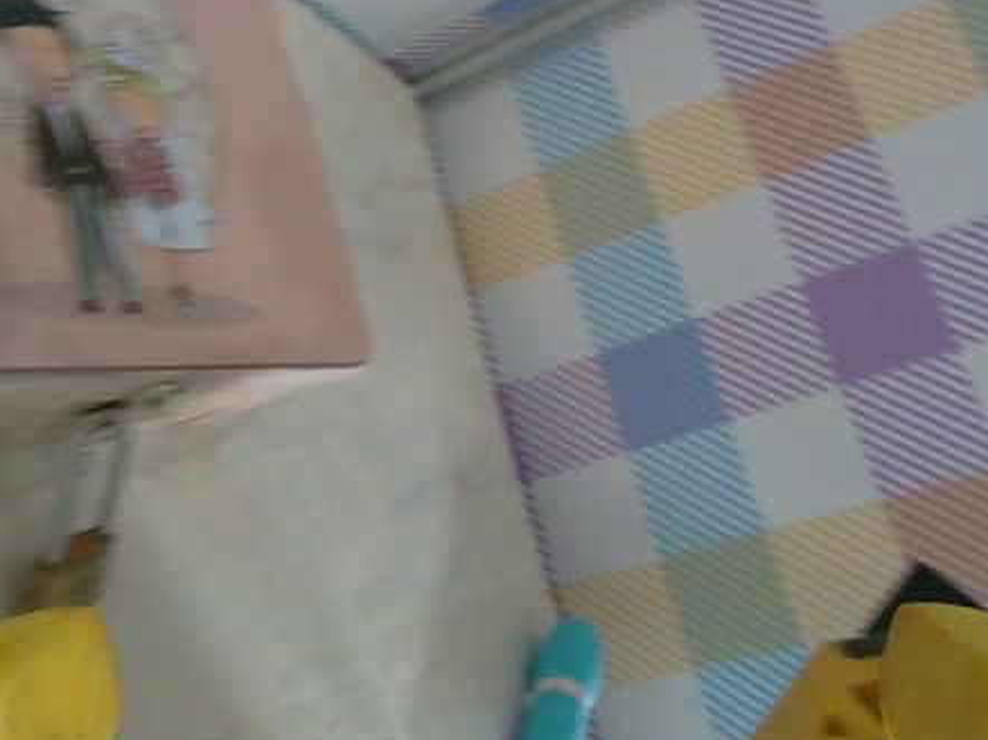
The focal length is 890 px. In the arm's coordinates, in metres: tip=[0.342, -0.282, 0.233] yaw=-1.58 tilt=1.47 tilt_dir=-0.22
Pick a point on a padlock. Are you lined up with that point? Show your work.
Padlock: pixel (71, 562)
Spot straight below the gripper: left of the image
Offset right in the image ≈ 0.069 m
Offset up in the image ≈ 0.117 m
Image right, in the arm's axes = (cos(yaw), sin(yaw)) = (cos(-1.58), sin(-1.58)) = (-0.009, -1.000)
Image up, in the arm's axes = (-sin(yaw), cos(yaw)) = (1.000, -0.009)
Move = offset right × image right + offset up × image up = 0.069 × (-0.009, -1.000) + 0.117 × (1.000, -0.009) = (0.116, -0.070) m
Target = tip + move = (0.342, -0.282) + (0.116, -0.070) = (0.458, -0.352) m
Length of the move = √(0.116² + (-0.070)²) = 0.135 m
Lined up (within 0.02 m)? 0.135 ≥ 0.02, so no
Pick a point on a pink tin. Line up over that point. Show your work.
Pink tin: pixel (32, 73)
Spot straight below the gripper: left of the image
Offset right in the image ≈ -0.046 m, after correcting for the viewing angle (in raw pixels, the point is right of the landing spot)
Offset up in the image ≈ 0.183 m
Image right, in the arm's axes = (cos(yaw), sin(yaw)) = (cos(-1.58), sin(-1.58)) = (-0.009, -1.000)
Image up, in the arm's axes = (-sin(yaw), cos(yaw)) = (1.000, -0.009)
Move = offset right × image right + offset up × image up = -0.046 × (-0.009, -1.000) + 0.183 × (1.000, -0.009) = (0.183, 0.044) m
Target = tip + move = (0.342, -0.282) + (0.183, 0.044) = (0.525, -0.238) m
Length of the move = √(0.183² + 0.044²) = 0.188 m
Lined up before the move (within 0.02 m)? 0.188 ≥ 0.02, so no
